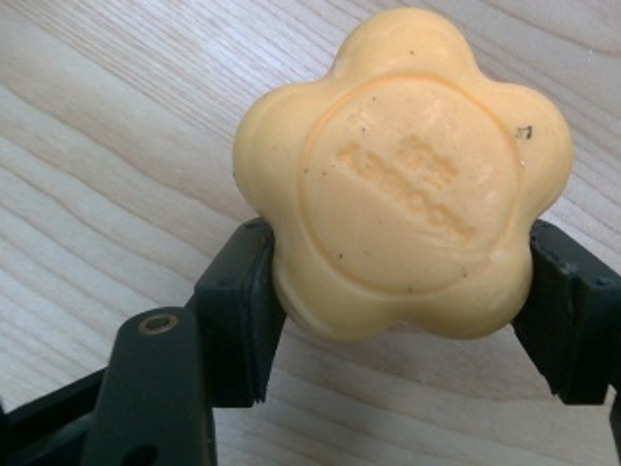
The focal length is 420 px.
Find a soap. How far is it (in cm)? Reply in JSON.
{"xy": [402, 158], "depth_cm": 6.6}
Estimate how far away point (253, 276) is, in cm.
7.0
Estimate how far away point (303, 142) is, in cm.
6.7
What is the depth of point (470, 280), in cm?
6.9
